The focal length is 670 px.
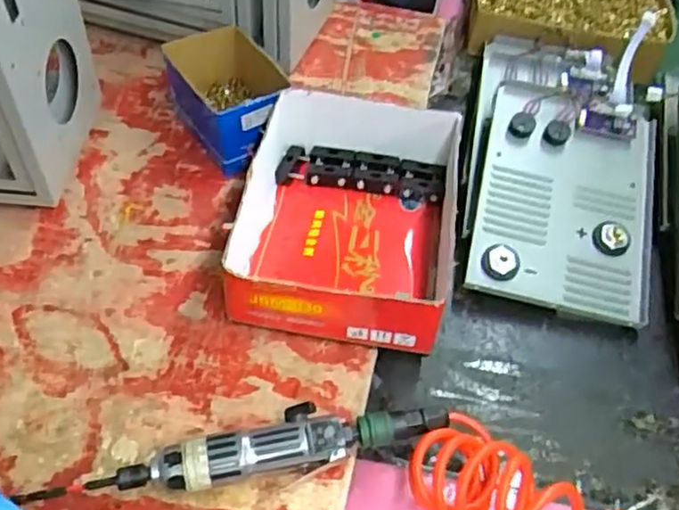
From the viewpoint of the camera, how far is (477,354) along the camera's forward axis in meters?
0.65

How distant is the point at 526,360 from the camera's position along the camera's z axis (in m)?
0.66

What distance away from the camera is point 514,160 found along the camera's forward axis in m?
0.76

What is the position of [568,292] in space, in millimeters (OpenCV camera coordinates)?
(236, 39, 689)

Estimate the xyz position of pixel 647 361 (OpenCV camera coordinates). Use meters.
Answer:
(0.304, 0.105, 0.662)

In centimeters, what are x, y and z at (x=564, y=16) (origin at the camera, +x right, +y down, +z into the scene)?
(32.0, -33.9, 95.1)

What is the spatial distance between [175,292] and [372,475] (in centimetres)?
26.4

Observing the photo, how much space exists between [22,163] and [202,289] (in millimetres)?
223

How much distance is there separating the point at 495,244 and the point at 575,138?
0.17 m

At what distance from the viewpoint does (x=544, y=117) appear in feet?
2.54

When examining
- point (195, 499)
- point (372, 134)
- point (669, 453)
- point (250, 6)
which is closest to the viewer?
point (195, 499)

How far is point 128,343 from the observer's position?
2.052 ft

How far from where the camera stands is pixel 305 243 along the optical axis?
0.70m

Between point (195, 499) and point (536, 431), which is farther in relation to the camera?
point (536, 431)

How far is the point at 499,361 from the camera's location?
0.65 meters

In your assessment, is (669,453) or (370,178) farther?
(370,178)

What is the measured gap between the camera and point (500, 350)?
659 millimetres

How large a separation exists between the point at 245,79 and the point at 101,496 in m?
0.52

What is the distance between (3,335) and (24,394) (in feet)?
0.24

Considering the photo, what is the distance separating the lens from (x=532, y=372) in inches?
25.54

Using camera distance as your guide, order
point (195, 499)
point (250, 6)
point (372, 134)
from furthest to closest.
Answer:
1. point (250, 6)
2. point (372, 134)
3. point (195, 499)

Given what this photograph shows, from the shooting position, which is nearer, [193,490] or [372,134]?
[193,490]

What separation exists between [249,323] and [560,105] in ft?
1.45
